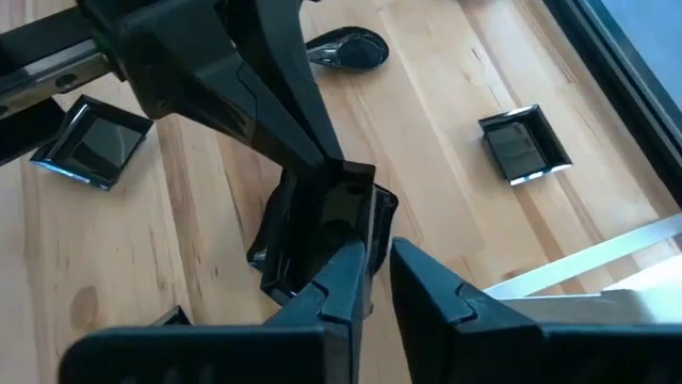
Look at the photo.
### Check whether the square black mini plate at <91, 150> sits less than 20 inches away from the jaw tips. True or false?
true

